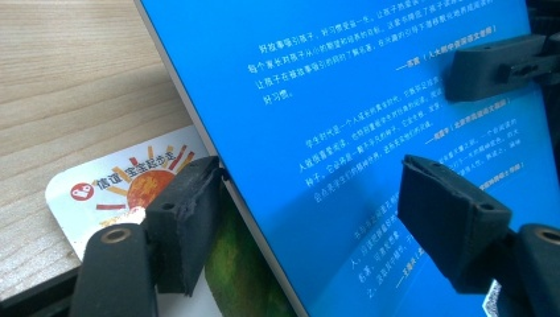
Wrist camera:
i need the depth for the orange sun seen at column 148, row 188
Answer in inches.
About 4.5in.
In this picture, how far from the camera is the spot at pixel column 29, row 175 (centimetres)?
About 10.6cm.
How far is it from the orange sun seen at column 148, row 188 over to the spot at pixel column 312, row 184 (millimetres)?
About 67mm.
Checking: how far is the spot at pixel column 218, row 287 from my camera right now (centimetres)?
About 10.9cm.
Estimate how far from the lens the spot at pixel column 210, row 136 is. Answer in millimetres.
About 82mm.
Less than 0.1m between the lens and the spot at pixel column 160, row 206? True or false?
True.
